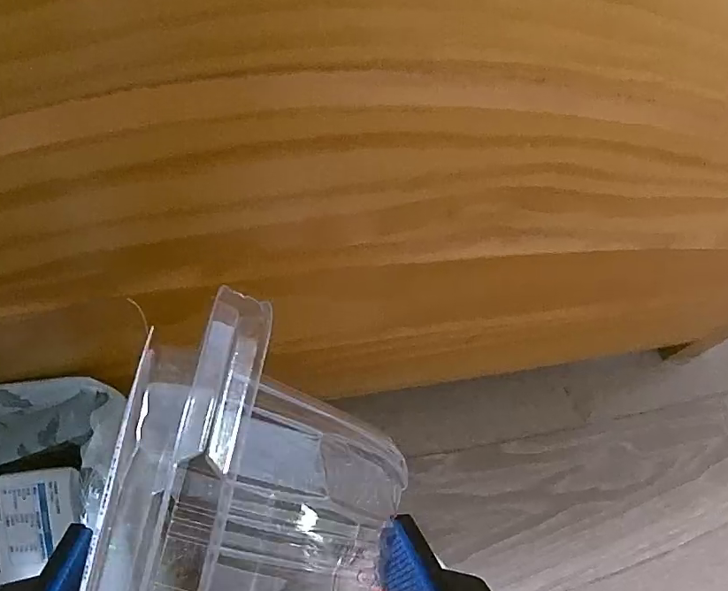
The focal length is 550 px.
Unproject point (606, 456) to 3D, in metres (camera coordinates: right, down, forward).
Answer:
(0.250, 0.146, 0.493)

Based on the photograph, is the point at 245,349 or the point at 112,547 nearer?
the point at 112,547

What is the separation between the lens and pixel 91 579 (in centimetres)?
7.8

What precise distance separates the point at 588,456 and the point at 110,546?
0.50m

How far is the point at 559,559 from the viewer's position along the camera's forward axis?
1.424ft

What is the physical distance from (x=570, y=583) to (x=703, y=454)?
0.25m

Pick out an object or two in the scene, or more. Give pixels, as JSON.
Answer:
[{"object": "wooden board", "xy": [246, 112]}, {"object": "clear clamshell box", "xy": [237, 581]}]

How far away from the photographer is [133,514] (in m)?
0.08

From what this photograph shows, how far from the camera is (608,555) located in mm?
449

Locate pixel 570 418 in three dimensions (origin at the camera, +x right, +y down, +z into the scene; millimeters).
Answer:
(205, 109, 497)

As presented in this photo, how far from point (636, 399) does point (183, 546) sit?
0.56 metres

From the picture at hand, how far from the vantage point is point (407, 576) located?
0.09 metres

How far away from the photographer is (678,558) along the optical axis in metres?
0.47

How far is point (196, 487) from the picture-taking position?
0.09 meters

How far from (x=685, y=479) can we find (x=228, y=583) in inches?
23.52

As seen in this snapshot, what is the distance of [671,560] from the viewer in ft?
1.54
